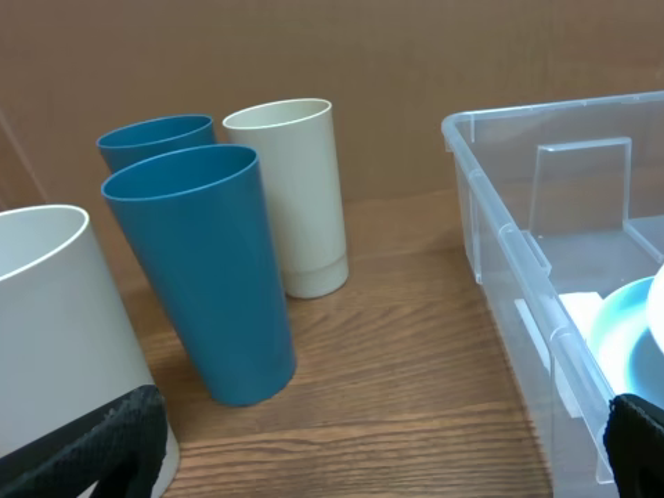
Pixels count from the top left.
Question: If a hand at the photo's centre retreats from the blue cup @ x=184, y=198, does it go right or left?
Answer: right

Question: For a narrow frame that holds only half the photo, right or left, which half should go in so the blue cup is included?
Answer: left

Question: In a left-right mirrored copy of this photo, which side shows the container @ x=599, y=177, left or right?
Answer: left

